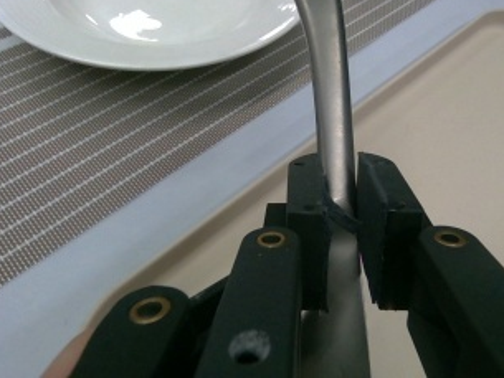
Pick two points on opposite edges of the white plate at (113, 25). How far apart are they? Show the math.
True span ≈ 16.0 cm
Edge pixels: (5, 25), (293, 25)
Apparent span = 293 - 5 = 288 px
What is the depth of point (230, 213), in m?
0.179
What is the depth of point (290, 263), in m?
0.067
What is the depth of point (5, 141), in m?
0.199
